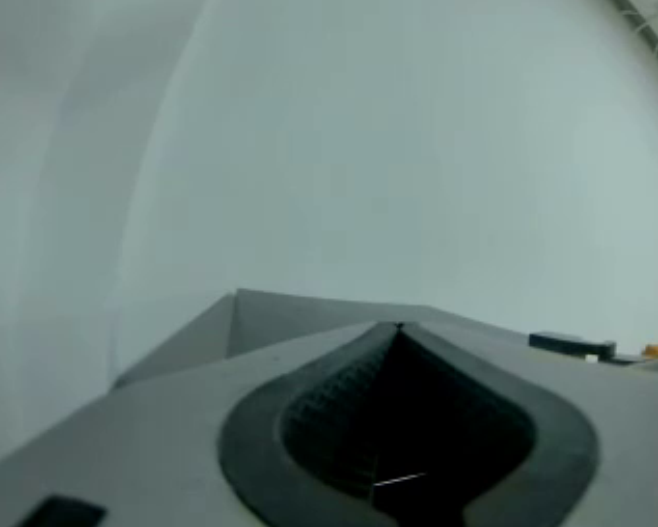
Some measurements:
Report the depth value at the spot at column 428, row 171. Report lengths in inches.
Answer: Around 24.4 in.
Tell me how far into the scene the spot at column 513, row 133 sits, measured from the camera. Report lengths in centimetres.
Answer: The depth is 70.6 cm.
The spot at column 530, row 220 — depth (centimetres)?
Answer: It's roughly 73.9 cm from the lens.
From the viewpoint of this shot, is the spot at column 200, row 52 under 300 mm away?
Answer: No.
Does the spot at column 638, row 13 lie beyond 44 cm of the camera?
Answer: Yes.
